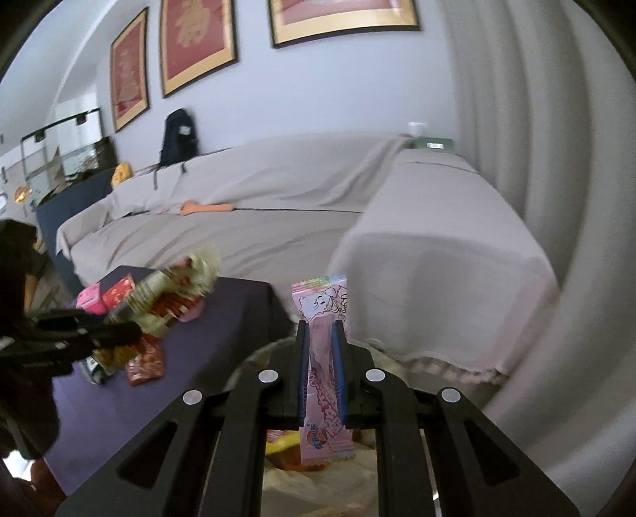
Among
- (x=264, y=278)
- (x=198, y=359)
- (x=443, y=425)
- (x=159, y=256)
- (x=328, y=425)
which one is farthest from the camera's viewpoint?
(x=159, y=256)

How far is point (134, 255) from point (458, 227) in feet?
3.509

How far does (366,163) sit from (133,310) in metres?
0.822

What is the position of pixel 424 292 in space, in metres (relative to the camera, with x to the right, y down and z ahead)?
(0.133, 0.031, 0.289)

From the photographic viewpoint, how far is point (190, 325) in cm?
37.0

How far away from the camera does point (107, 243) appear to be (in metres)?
0.979

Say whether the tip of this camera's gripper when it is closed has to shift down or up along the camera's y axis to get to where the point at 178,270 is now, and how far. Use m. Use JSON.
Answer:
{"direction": "up", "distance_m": 0.034}

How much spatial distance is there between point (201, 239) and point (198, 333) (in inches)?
20.41

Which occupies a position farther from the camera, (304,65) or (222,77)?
(222,77)

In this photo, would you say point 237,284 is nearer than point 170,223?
Yes

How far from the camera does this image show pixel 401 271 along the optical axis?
0.289 meters

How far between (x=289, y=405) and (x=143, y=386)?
32.6 cm

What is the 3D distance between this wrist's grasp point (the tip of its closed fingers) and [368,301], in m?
0.206

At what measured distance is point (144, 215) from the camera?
128.0 centimetres

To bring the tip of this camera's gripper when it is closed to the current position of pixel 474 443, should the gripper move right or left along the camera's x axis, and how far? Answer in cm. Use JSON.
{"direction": "right", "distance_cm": 4.5}

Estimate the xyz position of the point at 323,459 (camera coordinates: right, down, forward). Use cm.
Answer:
(0.2, 8.3, 8.3)

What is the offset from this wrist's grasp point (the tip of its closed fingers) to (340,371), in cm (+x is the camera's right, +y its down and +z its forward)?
(0.7, 0.1, -4.5)

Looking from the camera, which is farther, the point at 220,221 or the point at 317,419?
the point at 220,221

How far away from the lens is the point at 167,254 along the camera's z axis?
2.361ft

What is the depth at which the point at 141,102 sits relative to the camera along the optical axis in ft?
3.962

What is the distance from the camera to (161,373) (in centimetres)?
27.0

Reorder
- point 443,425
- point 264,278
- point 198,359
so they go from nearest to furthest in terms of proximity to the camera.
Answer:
1. point 443,425
2. point 198,359
3. point 264,278

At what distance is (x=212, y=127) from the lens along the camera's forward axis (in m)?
1.188

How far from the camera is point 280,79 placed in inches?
37.07

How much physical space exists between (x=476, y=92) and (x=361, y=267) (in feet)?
2.058

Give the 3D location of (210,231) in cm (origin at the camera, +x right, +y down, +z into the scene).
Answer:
(-39.1, -13.0, 82.5)

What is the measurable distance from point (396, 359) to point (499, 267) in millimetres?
203
